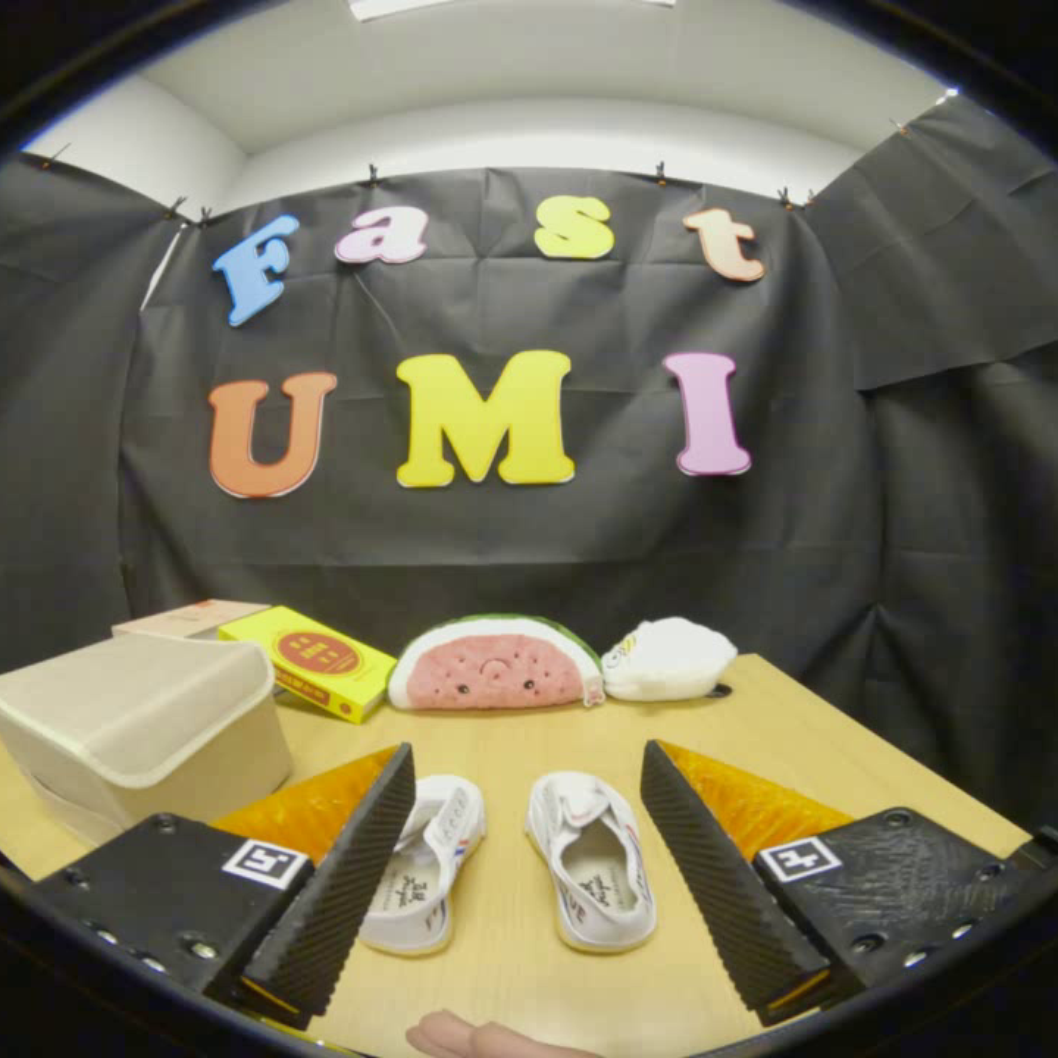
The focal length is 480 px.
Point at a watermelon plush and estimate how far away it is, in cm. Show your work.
Position in the image: (495, 659)
Edge pixels: (397, 661), (598, 661)
Span in the image = 598 − 397 = 201 px
Actual span ≈ 27.7 cm
Distance from the camera = focal length × actual span / span in the image = 480 × 27.7 / 201 = 66.1 cm
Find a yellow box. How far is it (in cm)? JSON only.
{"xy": [331, 670], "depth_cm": 60.6}
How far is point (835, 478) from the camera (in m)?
0.89
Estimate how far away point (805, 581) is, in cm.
91.4
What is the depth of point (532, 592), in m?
0.92
